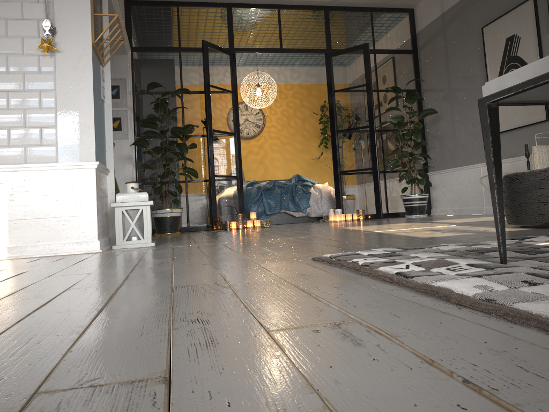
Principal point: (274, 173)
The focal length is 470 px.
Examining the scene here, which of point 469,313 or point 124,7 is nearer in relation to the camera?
point 469,313

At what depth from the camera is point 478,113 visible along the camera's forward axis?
18.3 feet

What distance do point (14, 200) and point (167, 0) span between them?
13.0ft

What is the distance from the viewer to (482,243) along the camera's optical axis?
5.79ft

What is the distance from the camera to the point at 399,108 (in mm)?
6724

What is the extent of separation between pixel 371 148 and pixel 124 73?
3.25 m

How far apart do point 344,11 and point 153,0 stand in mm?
2614

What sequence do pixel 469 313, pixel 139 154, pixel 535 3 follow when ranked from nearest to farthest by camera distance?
1. pixel 469 313
2. pixel 535 3
3. pixel 139 154

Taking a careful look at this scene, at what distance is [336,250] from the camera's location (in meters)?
2.17

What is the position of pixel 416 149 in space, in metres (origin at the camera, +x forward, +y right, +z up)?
(6.42, 1.93, 0.33)

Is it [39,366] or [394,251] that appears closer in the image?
[39,366]

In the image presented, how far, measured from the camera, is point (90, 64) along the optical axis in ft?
10.5

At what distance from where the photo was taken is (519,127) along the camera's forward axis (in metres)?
4.88

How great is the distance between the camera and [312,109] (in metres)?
9.26

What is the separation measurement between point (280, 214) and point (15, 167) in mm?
4144

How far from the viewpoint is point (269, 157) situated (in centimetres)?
899

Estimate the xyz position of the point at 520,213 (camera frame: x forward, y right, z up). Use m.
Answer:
(2.80, 1.45, -0.24)

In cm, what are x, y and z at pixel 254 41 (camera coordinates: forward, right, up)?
(637, -27, 177)

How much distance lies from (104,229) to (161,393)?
3083 millimetres

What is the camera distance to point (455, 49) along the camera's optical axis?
5.95 metres

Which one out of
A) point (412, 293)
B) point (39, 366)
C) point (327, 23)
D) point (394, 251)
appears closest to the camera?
point (39, 366)

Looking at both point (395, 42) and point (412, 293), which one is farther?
point (395, 42)

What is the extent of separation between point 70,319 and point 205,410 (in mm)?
626
